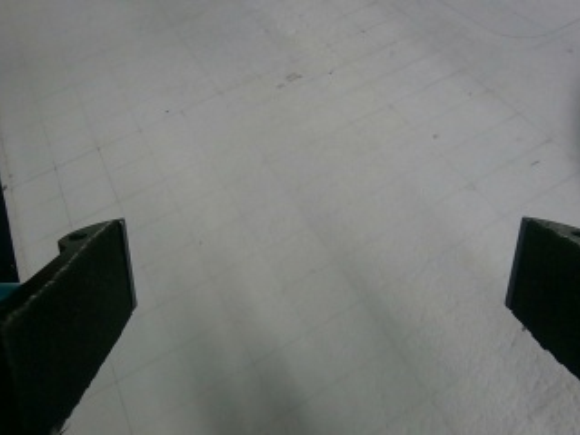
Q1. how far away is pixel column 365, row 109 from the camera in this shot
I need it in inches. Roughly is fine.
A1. Close to 8 in.

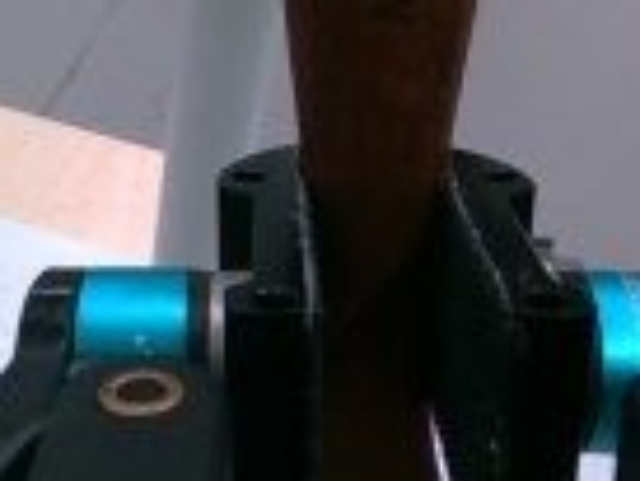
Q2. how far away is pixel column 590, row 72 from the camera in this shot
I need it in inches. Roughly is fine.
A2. Close to 70 in.

